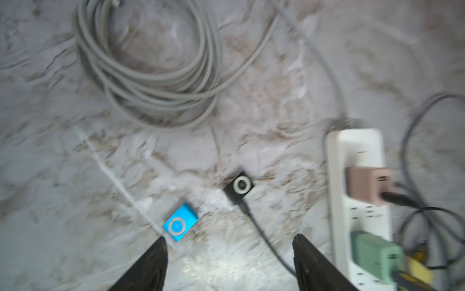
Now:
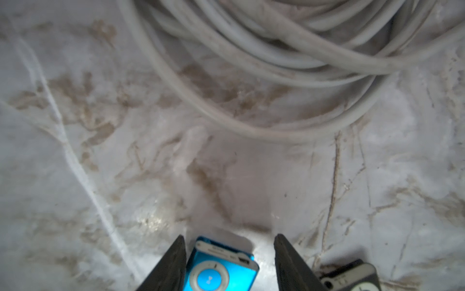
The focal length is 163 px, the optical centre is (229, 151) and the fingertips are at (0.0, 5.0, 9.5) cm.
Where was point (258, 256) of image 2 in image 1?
[194, 183]
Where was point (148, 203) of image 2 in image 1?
[138, 174]
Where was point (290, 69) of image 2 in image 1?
[177, 105]
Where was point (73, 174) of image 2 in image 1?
[102, 171]
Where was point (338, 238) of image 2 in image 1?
[227, 164]
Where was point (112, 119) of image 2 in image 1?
[116, 144]
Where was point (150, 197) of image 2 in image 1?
[138, 171]
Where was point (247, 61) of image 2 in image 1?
[160, 107]
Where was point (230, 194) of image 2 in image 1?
[172, 159]
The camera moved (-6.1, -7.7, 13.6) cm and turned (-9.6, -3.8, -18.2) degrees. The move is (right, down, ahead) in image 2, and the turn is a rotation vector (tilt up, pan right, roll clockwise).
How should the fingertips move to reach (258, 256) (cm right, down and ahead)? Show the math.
Match in image 1: (194, 183)
Lens distortion: small
Corrected for the turn = (194, 183) rotated by (9.6, 3.8, 18.2) degrees = (202, 145)
Shift in y = 145 - 256 = -111 px
Pixels from centre = 145 - 151 = -6 px
Depth = (focal length · move down - pixels from centre · move ahead) / shift = (163 · (-7.7) - (-6) · 13.6) / (-111) = (-1255.1 - (-81.6)) / (-111) = -1173.5 / (-111) = 10.6 cm
Right of the camera ≈ 1.9 cm
Down from the camera ≈ 6.4 cm
Offset = (right, down, depth) - fingertips = (1.9, 6.4, 10.6) - (0.0, 5.0, 9.5) = (1.9, 1.4, 1.1) cm
Would the fingertips close on that exact spot? maybe
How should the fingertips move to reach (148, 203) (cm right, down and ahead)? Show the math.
Match in image 1: (138, 174)
Lens distortion: small
Corrected for the turn = (138, 174) rotated by (9.6, 3.8, 18.2) degrees = (153, 120)
Shift in y = 120 - 203 = -83 px
Pixels from centre = 120 - 151 = -31 px
Depth = (focal length · move down - pixels from centre · move ahead) / shift = (163 · (-7.7) - (-31) · 13.6) / (-83) = (-1255.1 - (-421.6)) / (-83) = -833.5 / (-83) = 10.0 cm
Right of the camera ≈ -5.0 cm
Down from the camera ≈ 3.0 cm
Offset = (right, down, depth) - fingertips = (-5.0, 3.0, 10.0) - (0.0, 5.0, 9.5) = (-5.0, -2.0, 0.5) cm
Would the fingertips close on that exact spot? no
